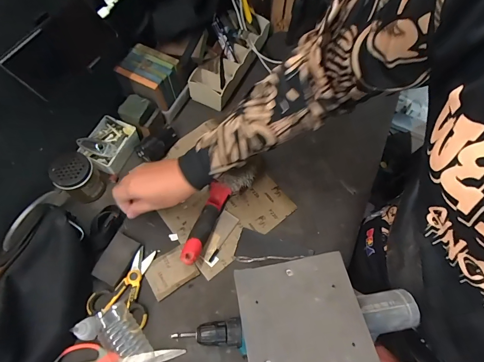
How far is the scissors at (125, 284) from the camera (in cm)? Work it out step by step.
Edges: (156, 252), (139, 322)
True span across the view ≈ 12.8 cm
Apparent span = √((156 − 139)² + (322 − 252)²) = 72 px
Focal length ≈ 300 px
Distance from the camera = focal length × true span / apparent span = 300 × 12.8 / 72 = 53.3 cm
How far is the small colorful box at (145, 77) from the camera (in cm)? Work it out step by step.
Edges: (122, 60), (181, 91)
True span across the view ≈ 14.0 cm
Apparent span = √((181 − 122)² + (91 − 60)²) = 67 px
Distance from the camera = focal length × true span / apparent span = 300 × 14.0 / 67 = 62.7 cm
